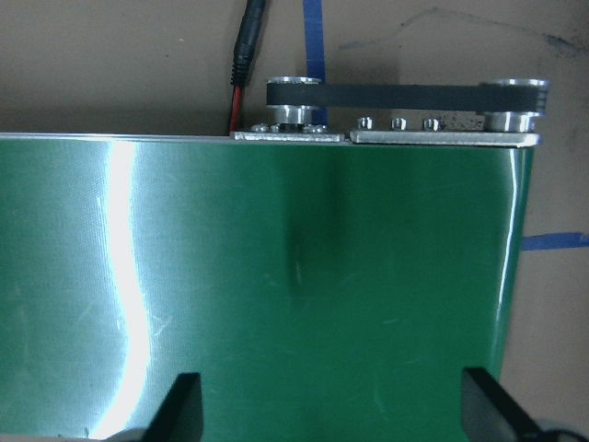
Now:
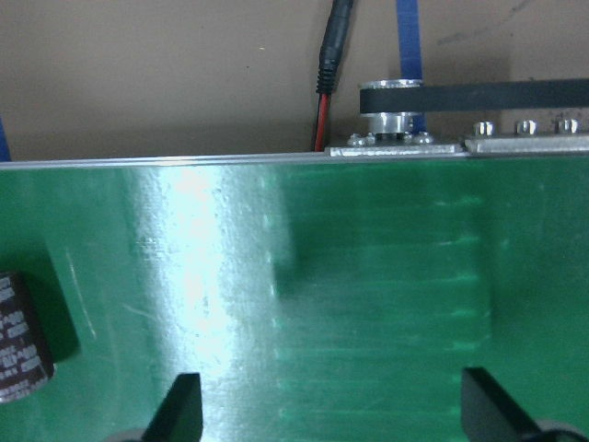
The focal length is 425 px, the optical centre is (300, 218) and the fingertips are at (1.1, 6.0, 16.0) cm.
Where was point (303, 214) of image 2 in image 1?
[209, 190]
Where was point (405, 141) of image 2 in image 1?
[304, 131]
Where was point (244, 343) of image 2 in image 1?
[161, 326]
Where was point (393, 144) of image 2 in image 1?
[291, 132]
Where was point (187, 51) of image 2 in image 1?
[109, 36]
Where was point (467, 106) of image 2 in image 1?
[356, 103]
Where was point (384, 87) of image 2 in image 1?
[286, 82]
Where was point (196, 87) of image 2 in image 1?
[117, 72]
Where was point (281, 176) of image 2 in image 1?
[190, 155]
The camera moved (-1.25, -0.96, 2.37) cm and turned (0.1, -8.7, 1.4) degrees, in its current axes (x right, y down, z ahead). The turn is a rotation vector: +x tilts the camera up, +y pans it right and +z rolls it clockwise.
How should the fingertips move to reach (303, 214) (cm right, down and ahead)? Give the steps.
Match in image 1: (209, 190)
Lens distortion: small
Corrected for the turn = (209, 190) rotated by (-0.1, 8.7, -1.4) degrees = (274, 193)
Parallax in x = 274 - 303 = -29 px
Pixels from centre = 274 - 300 = -26 px
Depth = (focal length · move right - pixels from centre · move ahead) / parallax = (425 · (-1.25) - (-26) · 2.37) / (-29) = (-531.25 - (-61.62)) / (-29) = -469.63 / (-29) = 16.2 cm
Right of the camera = (x - centre x) · depth / focal length = (303 - 300) · 16.2 / 425 = 0.1 cm
Down from the camera = (y - centre y) · depth / focal length = (214 - 218) · 16.2 / 425 = -0.2 cm
Offset = (right, down, depth) - fingertips = (0.1, -0.2, 16.2) - (1.1, 6.0, 16.0) = (-1.0, -6.2, 0.2) cm
Between the fingers? no
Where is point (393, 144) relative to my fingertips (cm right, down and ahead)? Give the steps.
Match in image 1: (291, 132)
Lens distortion: small
Corrected for the turn = (291, 132) rotated by (-0.1, 8.7, -1.4) degrees = (354, 132)
Parallax in x = 354 - 393 = -39 px
Pixels from centre = 354 - 300 = 54 px
Depth = (focal length · move right - pixels from centre · move ahead) / parallax = (425 · (-1.25) - 54 · 2.37) / (-39) = (-531.25 - 127.98) / (-39) = -659.23 / (-39) = 16.9 cm
Right of the camera = (x - centre x) · depth / focal length = (393 - 300) · 16.9 / 425 = 3.7 cm
Down from the camera = (y - centre y) · depth / focal length = (144 - 218) · 16.9 / 425 = -2.9 cm
Offset = (right, down, depth) - fingertips = (3.7, -2.9, 16.9) - (1.1, 6.0, 16.0) = (2.6, -8.9, 0.9) cm
Between the fingers? no
